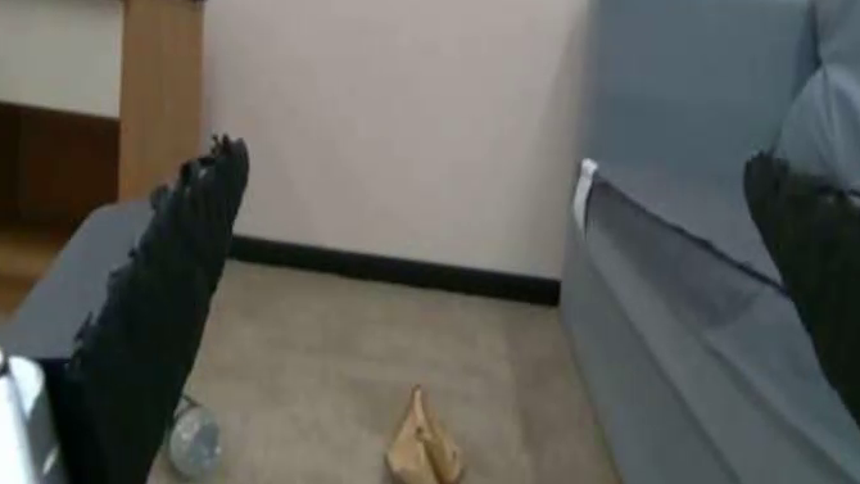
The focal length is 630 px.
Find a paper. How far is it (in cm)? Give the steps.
Location: (425, 458)
Opposite edges: (394, 478), (454, 440)
Span in the image = √((454 − 394)² + (478 − 440)²) = 71 px
True span ≈ 9.5 cm
Distance = focal length × true span ÷ span in the image = 630 × 9.5 ÷ 71 = 84.3 cm
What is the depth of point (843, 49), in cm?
114.6
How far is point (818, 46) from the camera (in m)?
1.20
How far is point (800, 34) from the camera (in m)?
1.20
